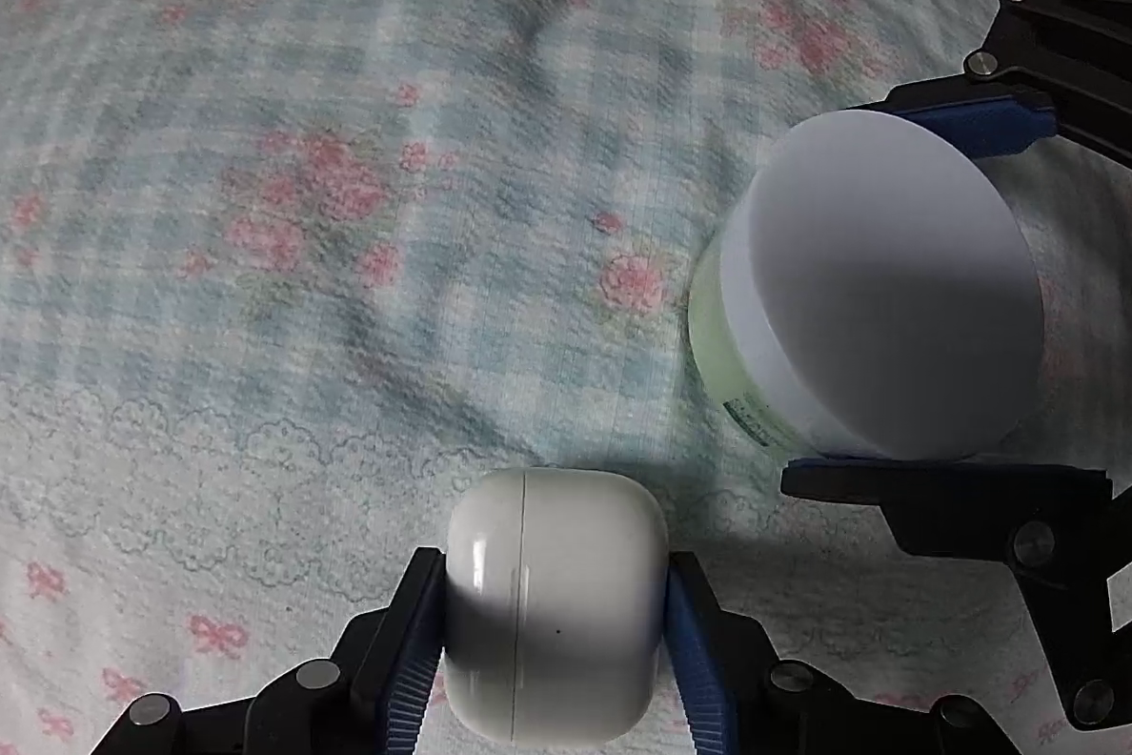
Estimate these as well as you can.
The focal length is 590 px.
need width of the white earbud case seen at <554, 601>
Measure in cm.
Probably around 4.0 cm.
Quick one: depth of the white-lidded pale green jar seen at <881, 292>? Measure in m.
Looks like 0.086 m.
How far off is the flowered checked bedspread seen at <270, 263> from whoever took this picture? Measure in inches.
4.8 in or so.
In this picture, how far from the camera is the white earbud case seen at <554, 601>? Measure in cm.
Estimated at 9.9 cm.
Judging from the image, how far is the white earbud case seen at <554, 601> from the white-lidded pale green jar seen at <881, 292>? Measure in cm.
About 7.7 cm apart.
